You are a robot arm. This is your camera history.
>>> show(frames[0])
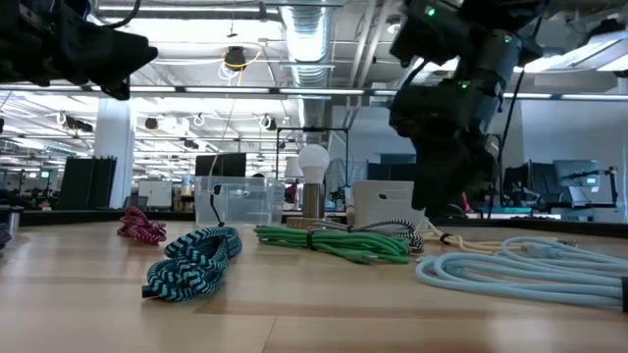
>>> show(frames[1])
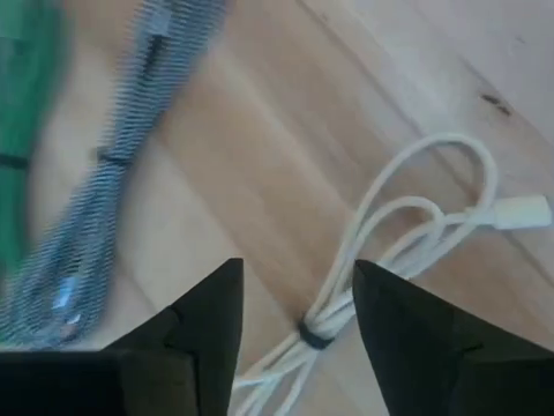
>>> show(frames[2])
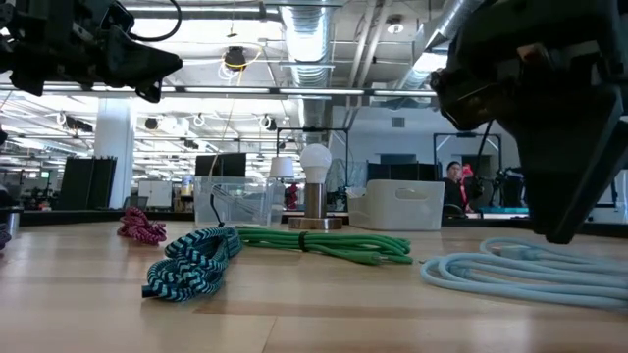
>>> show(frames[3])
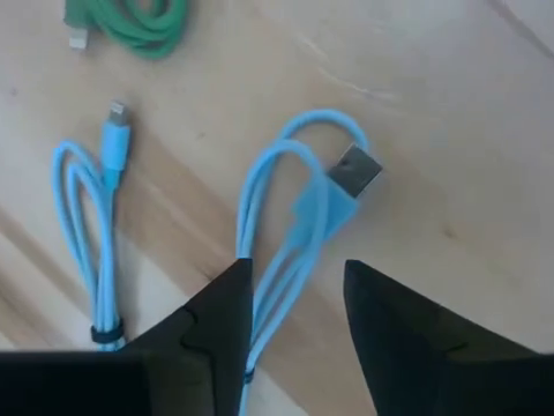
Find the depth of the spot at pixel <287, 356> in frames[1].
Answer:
142 millimetres
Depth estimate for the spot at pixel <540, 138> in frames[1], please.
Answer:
122 millimetres
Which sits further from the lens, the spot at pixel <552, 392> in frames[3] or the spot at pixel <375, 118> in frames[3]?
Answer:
The spot at pixel <375, 118> in frames[3]
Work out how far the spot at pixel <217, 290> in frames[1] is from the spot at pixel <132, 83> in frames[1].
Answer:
107 millimetres
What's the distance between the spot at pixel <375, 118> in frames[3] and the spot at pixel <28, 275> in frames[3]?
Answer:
170 millimetres
